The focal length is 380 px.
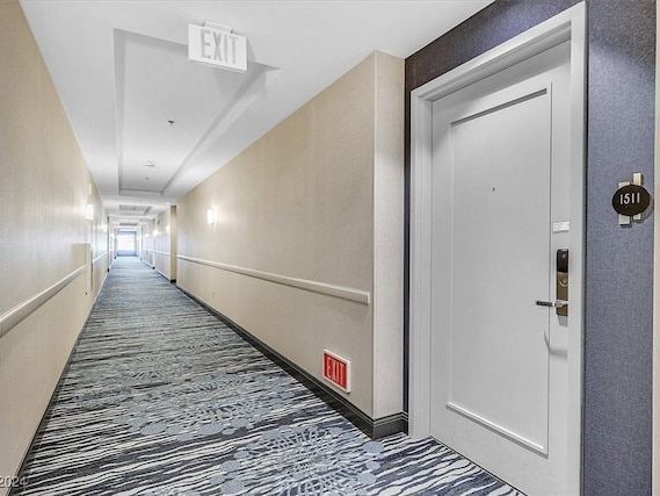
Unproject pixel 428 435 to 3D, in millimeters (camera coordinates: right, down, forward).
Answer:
(648, 1226, 2459)

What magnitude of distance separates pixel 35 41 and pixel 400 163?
92.8 inches

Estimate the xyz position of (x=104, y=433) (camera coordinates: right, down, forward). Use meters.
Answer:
(-1.50, 1.24, 2.52)

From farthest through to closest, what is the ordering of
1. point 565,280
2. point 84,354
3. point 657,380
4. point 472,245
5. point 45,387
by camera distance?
point 84,354 → point 45,387 → point 472,245 → point 565,280 → point 657,380

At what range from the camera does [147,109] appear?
3.78 meters

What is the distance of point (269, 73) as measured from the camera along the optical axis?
2.83 meters

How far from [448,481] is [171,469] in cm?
154

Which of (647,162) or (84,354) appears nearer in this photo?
(647,162)

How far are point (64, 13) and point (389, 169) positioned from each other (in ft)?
6.56

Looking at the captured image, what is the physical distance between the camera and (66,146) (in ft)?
12.2

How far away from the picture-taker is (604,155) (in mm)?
1464

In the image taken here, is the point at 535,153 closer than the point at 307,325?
Yes

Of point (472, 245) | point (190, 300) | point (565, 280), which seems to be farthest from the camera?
point (190, 300)

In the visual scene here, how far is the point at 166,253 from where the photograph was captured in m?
12.6

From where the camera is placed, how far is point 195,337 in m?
5.13

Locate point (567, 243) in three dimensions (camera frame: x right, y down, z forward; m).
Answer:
(1.07, -0.02, 1.69)

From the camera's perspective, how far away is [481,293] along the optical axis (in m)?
2.11

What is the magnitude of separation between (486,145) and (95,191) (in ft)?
26.2

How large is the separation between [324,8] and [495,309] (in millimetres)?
1853

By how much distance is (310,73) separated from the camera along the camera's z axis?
9.07ft

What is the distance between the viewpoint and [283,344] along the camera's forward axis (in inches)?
153

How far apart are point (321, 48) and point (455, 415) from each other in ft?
7.98

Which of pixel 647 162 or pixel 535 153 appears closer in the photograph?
pixel 647 162
